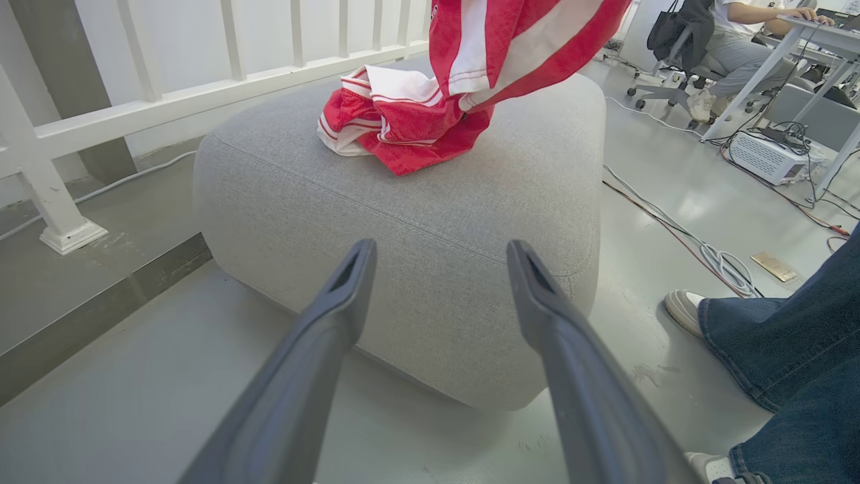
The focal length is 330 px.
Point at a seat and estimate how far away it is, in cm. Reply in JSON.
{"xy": [416, 228], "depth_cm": 34.1}
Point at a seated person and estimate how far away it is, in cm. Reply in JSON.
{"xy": [740, 41], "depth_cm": 179.2}
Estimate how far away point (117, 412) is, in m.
0.41
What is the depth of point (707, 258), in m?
0.95
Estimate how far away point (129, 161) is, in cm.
71.1
